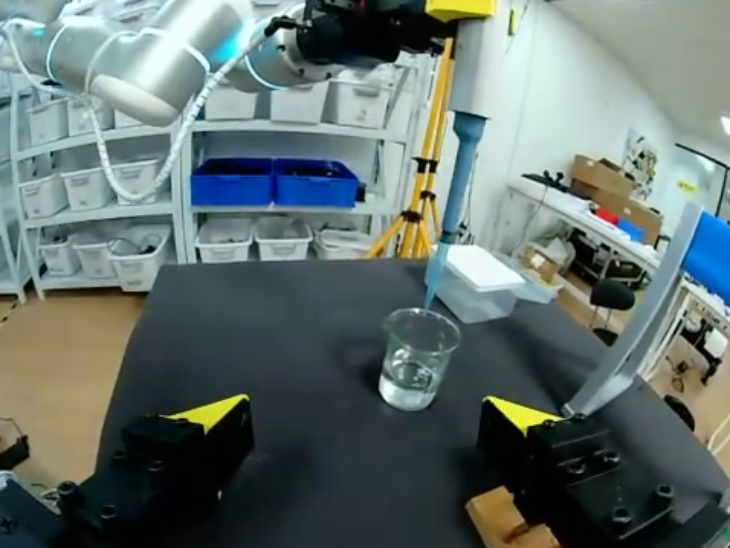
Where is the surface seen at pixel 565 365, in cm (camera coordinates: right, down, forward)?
(28.0, 12.5, 37.3)

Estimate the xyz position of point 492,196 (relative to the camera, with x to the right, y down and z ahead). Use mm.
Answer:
(1105, -687, 2599)

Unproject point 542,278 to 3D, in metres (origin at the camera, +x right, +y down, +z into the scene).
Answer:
(1.216, 0.020, 1.968)

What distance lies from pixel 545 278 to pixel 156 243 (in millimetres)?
2459

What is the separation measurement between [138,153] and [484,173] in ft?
8.44

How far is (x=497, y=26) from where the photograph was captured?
0.14m

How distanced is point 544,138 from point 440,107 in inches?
58.16

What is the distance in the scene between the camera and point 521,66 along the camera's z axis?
6.823ft

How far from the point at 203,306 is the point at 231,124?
49.44 inches

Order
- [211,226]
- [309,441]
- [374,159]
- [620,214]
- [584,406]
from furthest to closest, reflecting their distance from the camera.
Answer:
1. [620,214]
2. [374,159]
3. [211,226]
4. [584,406]
5. [309,441]

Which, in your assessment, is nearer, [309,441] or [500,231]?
[309,441]

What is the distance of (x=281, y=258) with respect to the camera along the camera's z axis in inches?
66.78

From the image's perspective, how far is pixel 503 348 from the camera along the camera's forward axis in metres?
0.40

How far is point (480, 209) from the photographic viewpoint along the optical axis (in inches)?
103.49

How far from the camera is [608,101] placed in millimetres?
2459

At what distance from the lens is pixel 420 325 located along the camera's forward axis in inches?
11.65

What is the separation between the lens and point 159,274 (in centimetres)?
43.9

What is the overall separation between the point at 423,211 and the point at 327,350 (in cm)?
171.0

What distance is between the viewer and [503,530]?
0.17 metres

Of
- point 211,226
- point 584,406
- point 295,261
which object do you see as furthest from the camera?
point 211,226

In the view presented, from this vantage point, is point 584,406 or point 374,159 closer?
point 584,406

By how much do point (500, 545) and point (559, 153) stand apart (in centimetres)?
335.3

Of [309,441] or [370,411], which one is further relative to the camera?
[370,411]
